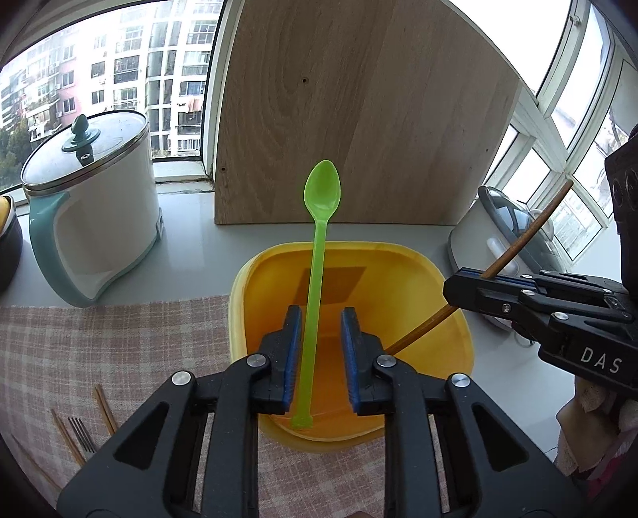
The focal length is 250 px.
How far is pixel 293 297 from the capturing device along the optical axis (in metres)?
0.185

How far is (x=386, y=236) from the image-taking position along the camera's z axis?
1.392ft

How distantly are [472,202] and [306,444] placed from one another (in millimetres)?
602

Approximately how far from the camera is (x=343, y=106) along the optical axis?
0.885 ft

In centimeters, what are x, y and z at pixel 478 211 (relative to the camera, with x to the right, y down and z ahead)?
(26.3, -6.6, 34.5)

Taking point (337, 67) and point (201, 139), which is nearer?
point (337, 67)

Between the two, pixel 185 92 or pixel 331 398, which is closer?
pixel 331 398

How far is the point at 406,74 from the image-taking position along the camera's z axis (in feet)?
0.841

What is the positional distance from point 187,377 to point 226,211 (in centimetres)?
28.1

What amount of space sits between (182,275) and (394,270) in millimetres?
230

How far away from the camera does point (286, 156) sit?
0.962 feet

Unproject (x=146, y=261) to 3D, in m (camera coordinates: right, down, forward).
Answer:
(-0.215, 0.012, 0.248)

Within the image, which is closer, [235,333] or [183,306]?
[235,333]

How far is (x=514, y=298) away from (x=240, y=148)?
295 millimetres

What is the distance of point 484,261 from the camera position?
319 mm

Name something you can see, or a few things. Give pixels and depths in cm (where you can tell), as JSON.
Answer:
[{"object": "fork", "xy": [82, 434]}, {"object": "checked cloth", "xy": [120, 342], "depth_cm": 17.6}, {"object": "wooden board", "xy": [359, 120], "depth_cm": 28.9}, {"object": "yellow container", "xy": [418, 292], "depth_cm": 18.0}, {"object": "green spoon", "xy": [315, 287], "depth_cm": 12.2}]

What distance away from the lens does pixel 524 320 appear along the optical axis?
0.075 meters

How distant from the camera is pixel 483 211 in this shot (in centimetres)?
33.0
